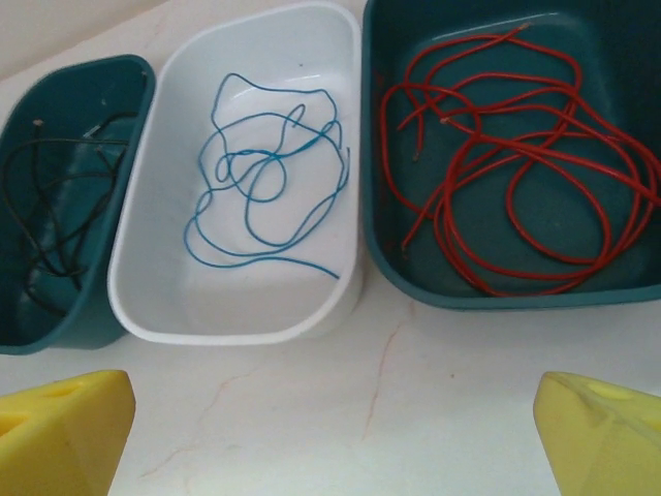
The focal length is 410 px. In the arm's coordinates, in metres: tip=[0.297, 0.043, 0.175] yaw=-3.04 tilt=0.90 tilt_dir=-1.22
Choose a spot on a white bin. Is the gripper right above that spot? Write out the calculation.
White bin: at (232, 315)
Going straight down, the gripper lands at: (413, 407)
Offset right in the picture ≈ -0.122 m
Offset up in the picture ≈ 0.062 m
Picture right, in the arm's axes = (cos(yaw), sin(yaw)) = (cos(-3.04), sin(-3.04)) = (-0.995, -0.101)
Picture up, in the arm's axes = (-sin(yaw), cos(yaw)) = (0.101, -0.995)
Move = offset right * picture right + offset up * picture up = -0.122 * (-0.995, -0.101) + 0.062 * (0.101, -0.995) = (0.128, -0.049) m
New position = tip + move = (0.297, 0.043) + (0.128, -0.049) = (0.425, -0.006) m
Length of the move = sqrt(0.128^2 + (-0.049)^2) = 0.137 m
Lined up (within 0.02 m)? 0.137 >= 0.02, so no
